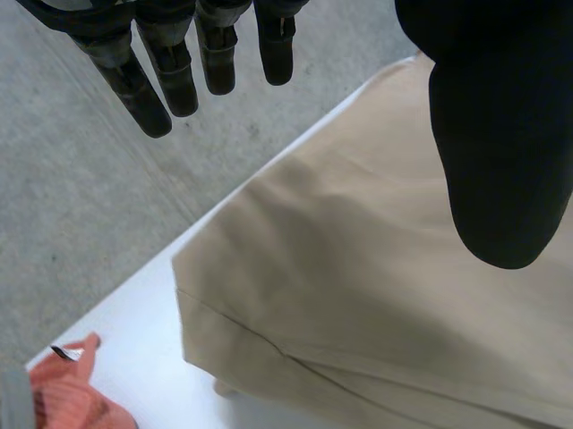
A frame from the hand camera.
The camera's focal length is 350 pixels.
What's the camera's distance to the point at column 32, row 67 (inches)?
I'd say 20 inches.
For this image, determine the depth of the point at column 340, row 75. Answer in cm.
I'd estimate 85 centimeters.
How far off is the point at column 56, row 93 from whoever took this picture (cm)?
Looks like 53 centimeters.
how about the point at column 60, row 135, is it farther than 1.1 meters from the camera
Nope.
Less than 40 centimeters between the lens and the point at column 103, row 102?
Nope.
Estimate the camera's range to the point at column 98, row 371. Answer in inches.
The camera is 14 inches from the point at column 98, row 371.
